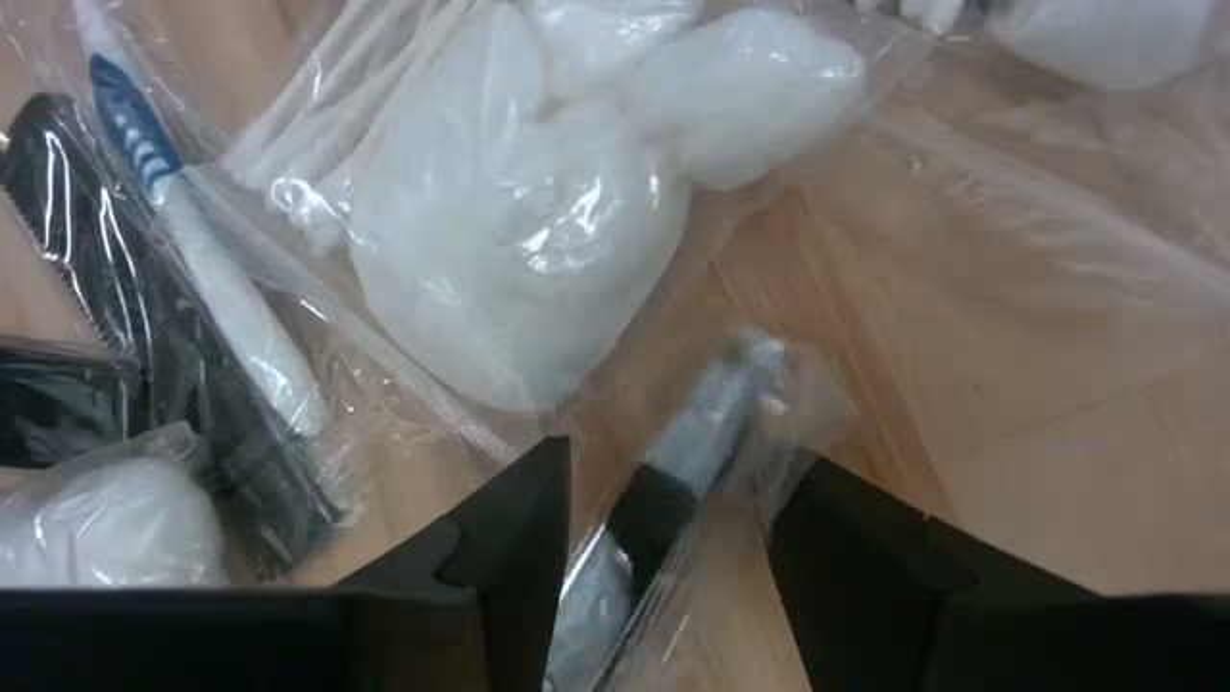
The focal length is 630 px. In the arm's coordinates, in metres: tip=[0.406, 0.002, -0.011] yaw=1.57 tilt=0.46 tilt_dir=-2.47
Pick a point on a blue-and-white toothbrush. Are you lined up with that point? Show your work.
Blue-and-white toothbrush: at (254, 333)
Going straight down, the gripper lands at: (676, 460)
Gap right in the image ≈ -0.089 m
Gap up in the image ≈ 0.024 m
Image right, in the arm's axes = (cos(yaw), sin(yaw)) = (cos(1.57), sin(1.57)) = (0.001, 1.000)
Image up, in the arm's axes = (-sin(yaw), cos(yaw)) = (-1.000, 0.001)
Move = gap right · image right + gap up · image up = -0.089 · (0.001, 1.000) + 0.024 · (-1.000, 0.001) = (-0.024, -0.089) m
Goal = tip + move = (0.406, 0.002) + (-0.024, -0.089) = (0.382, -0.087) m
Distance to move = √((-0.024)² + (-0.089)²) = 0.092 m
Lined up (within 0.02 m)? 0.092 ≥ 0.02, so no
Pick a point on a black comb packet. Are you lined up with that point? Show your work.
Black comb packet: at (173, 377)
Going straight down, the gripper lands at: (676, 460)
Gap right in the image ≈ -0.117 m
Gap up in the image ≈ 0.014 m
Image right, in the arm's axes = (cos(yaw), sin(yaw)) = (cos(1.57), sin(1.57)) = (0.001, 1.000)
Image up, in the arm's axes = (-sin(yaw), cos(yaw)) = (-1.000, 0.001)
Move = gap right · image right + gap up · image up = -0.117 · (0.001, 1.000) + 0.014 · (-1.000, 0.001) = (-0.014, -0.117) m
Goal = tip + move = (0.406, 0.002) + (-0.014, -0.117) = (0.392, -0.115) m
Distance to move = √((-0.014)² + (-0.117)²) = 0.118 m
Lined up (within 0.02 m)? 0.118 ≥ 0.02, so no
